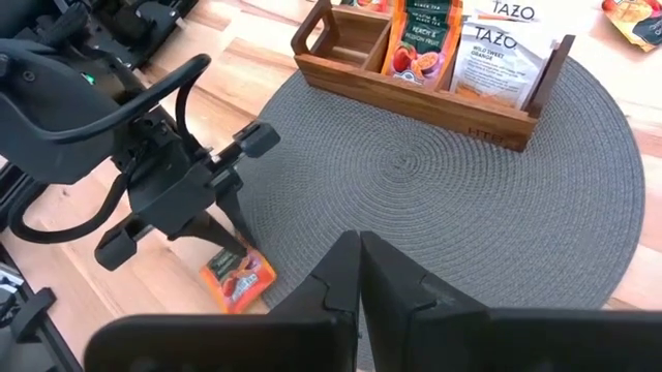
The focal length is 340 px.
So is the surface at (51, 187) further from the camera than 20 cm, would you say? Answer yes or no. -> yes
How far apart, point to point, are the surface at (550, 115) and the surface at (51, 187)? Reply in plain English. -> My estimate is 63.9 cm.
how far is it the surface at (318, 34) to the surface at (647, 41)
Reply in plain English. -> Roughly 32.7 cm.
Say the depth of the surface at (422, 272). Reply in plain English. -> About 7.6 cm.
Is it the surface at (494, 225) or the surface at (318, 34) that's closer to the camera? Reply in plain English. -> Looks like the surface at (494, 225).
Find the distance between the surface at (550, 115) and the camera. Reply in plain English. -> 29.9 cm from the camera.
